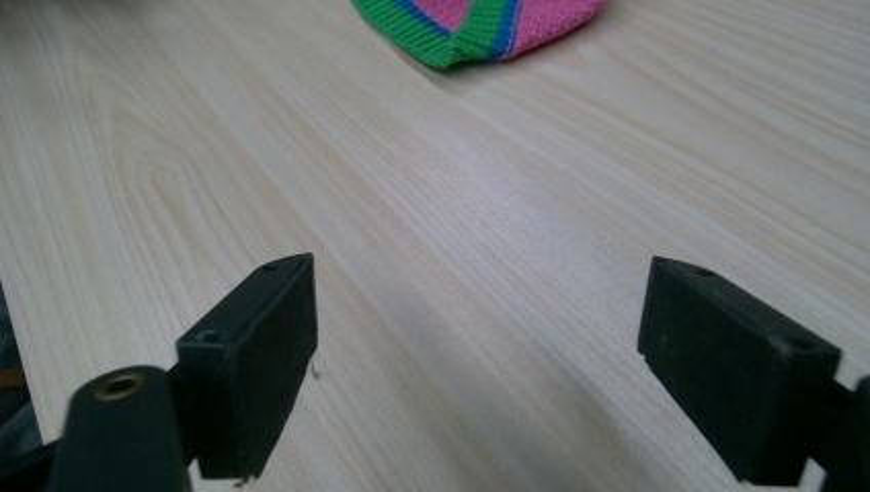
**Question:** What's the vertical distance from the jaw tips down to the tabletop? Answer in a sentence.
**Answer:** I'd estimate 1.3 inches.

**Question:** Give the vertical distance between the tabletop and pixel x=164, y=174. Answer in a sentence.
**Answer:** It's 0.0 inches up.

